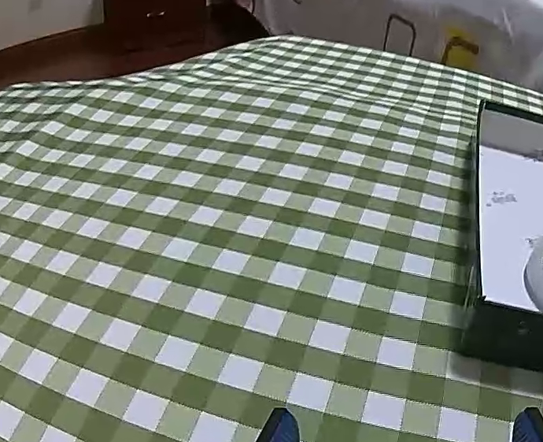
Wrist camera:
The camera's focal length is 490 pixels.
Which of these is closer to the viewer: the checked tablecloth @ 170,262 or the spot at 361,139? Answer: checked tablecloth @ 170,262
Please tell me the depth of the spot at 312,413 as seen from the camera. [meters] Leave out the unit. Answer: 0.169
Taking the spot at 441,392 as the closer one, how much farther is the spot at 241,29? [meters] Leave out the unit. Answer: 2.010
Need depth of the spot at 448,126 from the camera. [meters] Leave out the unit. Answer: 0.362
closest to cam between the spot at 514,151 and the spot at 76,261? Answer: spot at 76,261
